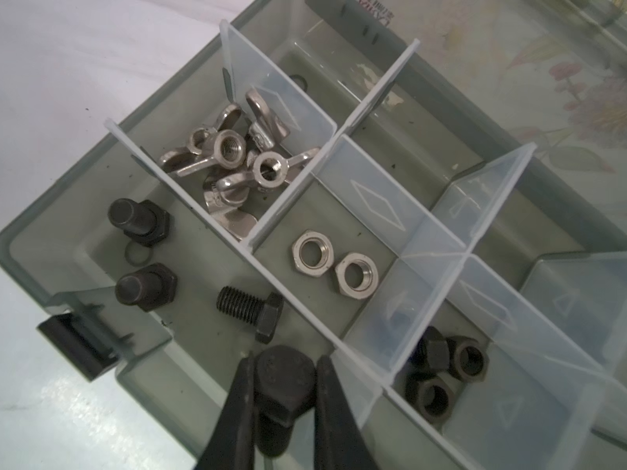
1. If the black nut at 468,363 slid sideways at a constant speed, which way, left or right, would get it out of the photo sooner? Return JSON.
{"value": "right"}
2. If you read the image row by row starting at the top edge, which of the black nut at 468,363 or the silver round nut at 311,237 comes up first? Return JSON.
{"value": "the silver round nut"}
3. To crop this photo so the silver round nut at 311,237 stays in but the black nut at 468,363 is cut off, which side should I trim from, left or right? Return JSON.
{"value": "right"}
